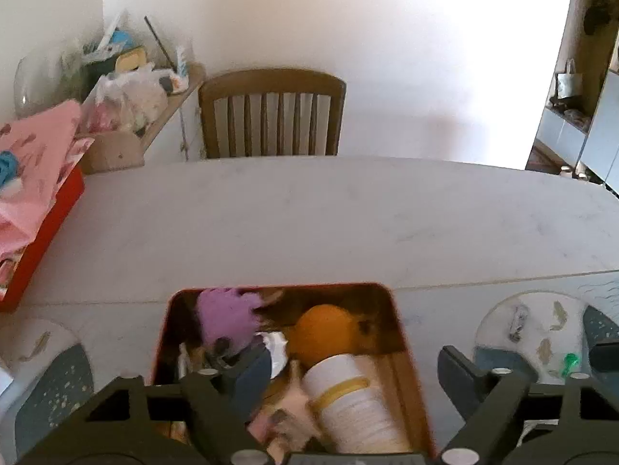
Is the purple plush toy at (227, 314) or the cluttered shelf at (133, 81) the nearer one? the purple plush toy
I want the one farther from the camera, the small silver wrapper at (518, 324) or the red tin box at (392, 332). the small silver wrapper
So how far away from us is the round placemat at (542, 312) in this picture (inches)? 14.8in
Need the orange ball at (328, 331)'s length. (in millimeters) 57mm
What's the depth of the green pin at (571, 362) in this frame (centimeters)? 31.4cm
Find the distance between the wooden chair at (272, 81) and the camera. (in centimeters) 97.7cm
